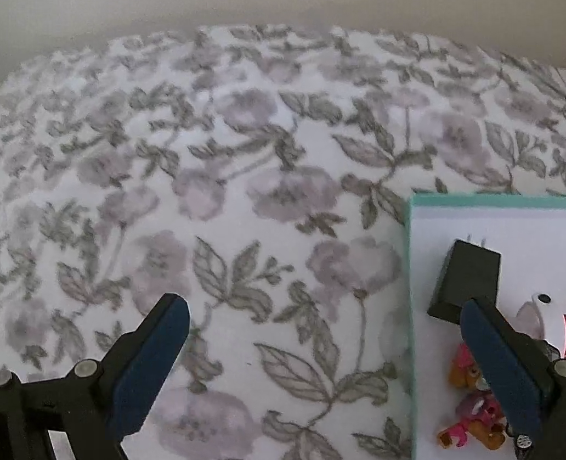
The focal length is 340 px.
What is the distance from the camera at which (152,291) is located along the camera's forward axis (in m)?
0.254

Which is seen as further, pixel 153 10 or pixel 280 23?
pixel 153 10

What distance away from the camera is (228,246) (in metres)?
0.264

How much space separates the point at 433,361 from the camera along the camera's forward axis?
19.8 centimetres

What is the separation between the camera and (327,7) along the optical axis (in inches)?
16.16

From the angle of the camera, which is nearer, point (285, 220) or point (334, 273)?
point (334, 273)

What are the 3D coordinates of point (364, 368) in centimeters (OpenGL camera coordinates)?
(5.2, -9.3, -20.7)

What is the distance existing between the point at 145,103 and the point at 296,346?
331 millimetres

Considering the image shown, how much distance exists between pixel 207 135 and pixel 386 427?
299 mm

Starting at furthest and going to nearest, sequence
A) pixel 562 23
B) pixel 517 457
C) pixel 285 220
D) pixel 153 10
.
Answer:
1. pixel 153 10
2. pixel 562 23
3. pixel 285 220
4. pixel 517 457

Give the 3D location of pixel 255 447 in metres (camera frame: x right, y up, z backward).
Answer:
(-0.022, -0.144, -0.190)

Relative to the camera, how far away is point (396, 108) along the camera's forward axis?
29.5 cm

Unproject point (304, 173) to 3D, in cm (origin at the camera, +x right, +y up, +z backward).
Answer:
(1.8, 4.8, -28.8)

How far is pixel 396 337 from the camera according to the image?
0.699 feet

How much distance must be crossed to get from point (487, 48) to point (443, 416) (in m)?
0.452

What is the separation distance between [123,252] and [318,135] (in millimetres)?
208

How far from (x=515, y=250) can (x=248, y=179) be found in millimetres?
234

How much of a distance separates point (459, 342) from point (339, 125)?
0.723 feet

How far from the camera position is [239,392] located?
210mm

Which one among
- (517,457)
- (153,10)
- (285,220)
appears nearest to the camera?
(517,457)

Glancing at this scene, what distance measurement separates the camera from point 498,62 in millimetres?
336

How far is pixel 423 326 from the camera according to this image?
210 mm

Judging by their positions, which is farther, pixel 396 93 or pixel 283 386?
pixel 396 93
